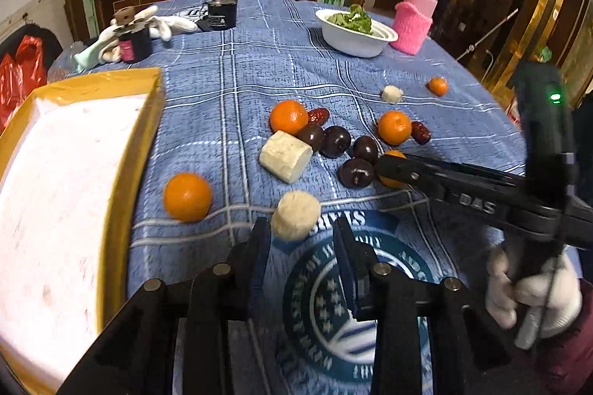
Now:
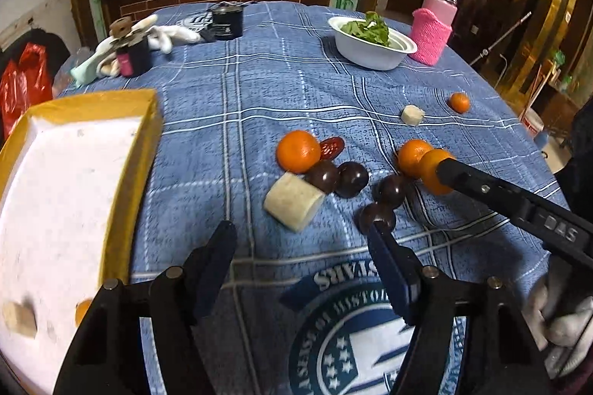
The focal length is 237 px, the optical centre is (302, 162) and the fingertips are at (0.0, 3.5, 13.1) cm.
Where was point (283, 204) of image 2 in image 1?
[276, 154]
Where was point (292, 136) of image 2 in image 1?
[283, 104]
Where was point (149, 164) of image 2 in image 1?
[153, 134]
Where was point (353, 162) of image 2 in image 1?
[337, 126]
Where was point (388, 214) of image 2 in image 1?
[370, 169]
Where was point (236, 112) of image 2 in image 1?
[232, 88]
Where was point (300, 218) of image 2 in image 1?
[291, 165]
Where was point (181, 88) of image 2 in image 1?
[182, 69]
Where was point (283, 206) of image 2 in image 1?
[276, 156]
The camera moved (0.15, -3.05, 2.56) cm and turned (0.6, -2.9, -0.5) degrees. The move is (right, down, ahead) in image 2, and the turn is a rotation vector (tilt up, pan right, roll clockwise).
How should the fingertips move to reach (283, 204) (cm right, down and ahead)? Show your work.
In image 1: (276, 154)
Lens distortion: small
With the camera's turn undone = (276, 154) rotated by (-0.6, 2.9, 0.5) degrees = (288, 156)
Disparity in y = 156 - 204 = -48 px
Pixels from centre = 156 - 162 = -6 px
Depth = (focal length · move down - pixels from centre · move ahead) / disparity = (237 · (-3.05) - (-6) · 2.56) / (-48) = (-722.85 - (-15.36)) / (-48) = -707.49 / (-48) = 14.7 cm
Right of the camera = (x - centre x) · depth / focal length = (283 - 302) · 14.7 / 237 = -1.2 cm
Down from the camera = (y - centre y) · depth / focal length = (204 - 162) · 14.7 / 237 = 2.6 cm
From the fingertips = (right, down, depth) - fingertips = (-1.2, 2.6, 14.7) - (0.0, 3.5, 13.1) = (-1.2, -0.9, 1.6) cm
Would the fingertips close on that exact spot? no
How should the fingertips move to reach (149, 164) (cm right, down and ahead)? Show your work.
In image 1: (153, 134)
Lens distortion: too large to triangulate
Depth by eye ≈ 17.2 cm
Right of the camera ≈ -13.1 cm
Down from the camera ≈ 0.2 cm
From the fingertips = (right, down, depth) - fingertips = (-13.1, 0.2, 17.2) - (0.0, 3.5, 13.1) = (-13.1, -3.3, 4.1) cm
Would the fingertips close on that exact spot? no
